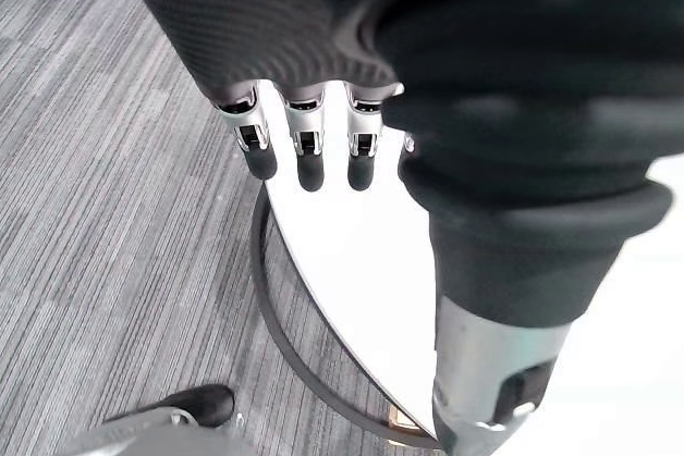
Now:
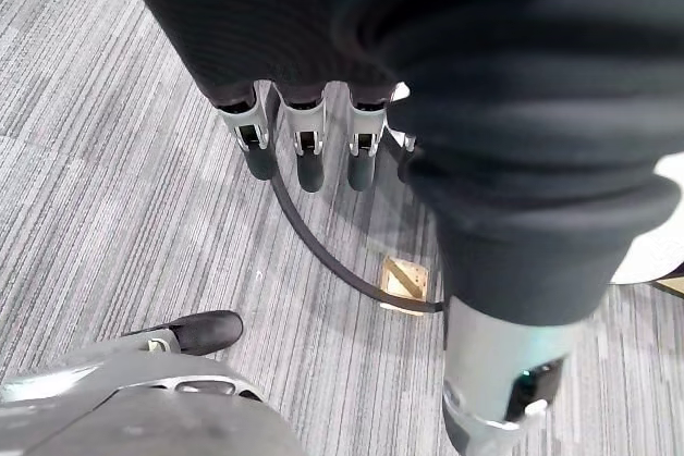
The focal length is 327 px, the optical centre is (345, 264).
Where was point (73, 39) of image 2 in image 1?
[51, 171]
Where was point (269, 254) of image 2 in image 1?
[254, 392]
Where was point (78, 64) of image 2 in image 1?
[54, 198]
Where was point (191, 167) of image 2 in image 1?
[167, 297]
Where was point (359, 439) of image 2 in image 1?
out of view
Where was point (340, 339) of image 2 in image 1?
out of view
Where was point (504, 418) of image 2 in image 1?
on the gripper
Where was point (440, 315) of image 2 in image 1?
hidden
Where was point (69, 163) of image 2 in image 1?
[36, 312]
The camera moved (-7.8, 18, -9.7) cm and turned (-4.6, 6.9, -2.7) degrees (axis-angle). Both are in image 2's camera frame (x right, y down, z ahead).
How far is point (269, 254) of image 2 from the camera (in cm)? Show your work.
Same point in image 1: (254, 392)
Lens distortion: small
With the camera's turn undone = (254, 392) rotated by (4.6, -6.9, 2.7) degrees = (208, 362)
Shift in y = 362 - 254 = 108 px
Pixels from centre = 362 - 264 = 98 px
Depth = (focal length · move down - pixels from centre · move ahead) / shift = (327 · 18 - 98 · (-9.7)) / 108 = (5886 - (-950.6)) / 108 = 6836.6 / 108 = 63.3 cm
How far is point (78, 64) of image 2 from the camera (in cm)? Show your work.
Same point in image 1: (54, 198)
Lens distortion: small
With the camera's turn undone = (54, 198) rotated by (4.6, -6.9, 2.7) degrees = (-29, 143)
Shift in x = -29 - 78 = -107 px
Pixels from centre = -29 - 345 = -374 px
Depth = (focal length · move right - pixels from centre · move ahead) / shift = (327 · (-7.8) - (-374) · (-9.7)) / (-107) = (-2550.6 - 3627.8) / (-107) = -6178.4 / (-107) = 57.7 cm
